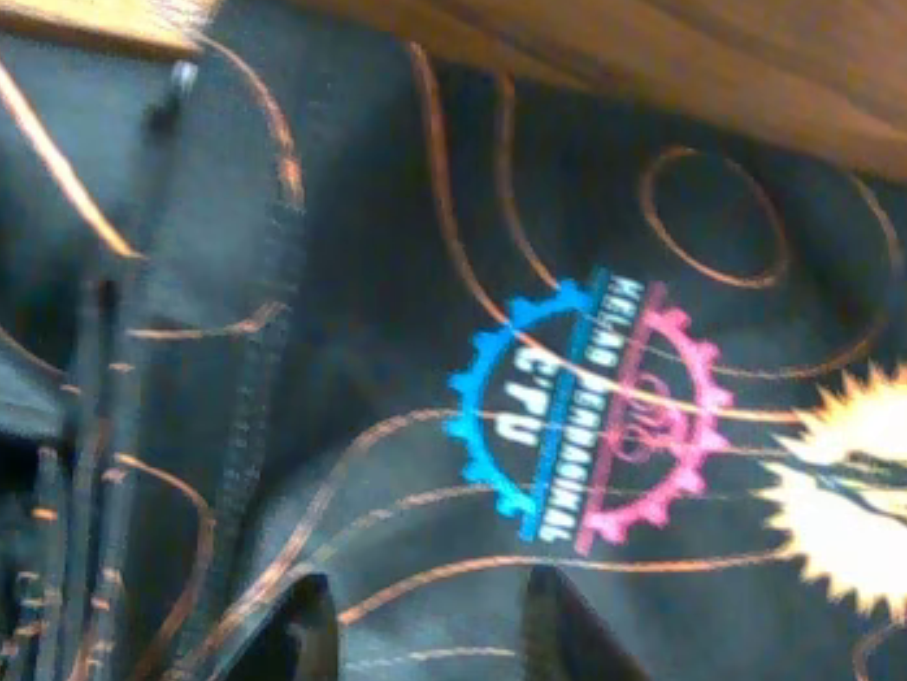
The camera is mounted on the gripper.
### Quick one, camera's view: which side of the sun emblem is closer to the gripper, left or right?
Left.

### Shifting the gripper to the camera's left: is that moving closer to the sun emblem?
No.

### Would a gripper nudging the black garment located at (115, 440) straight to the image's vertical midline push it right or left?
Right.

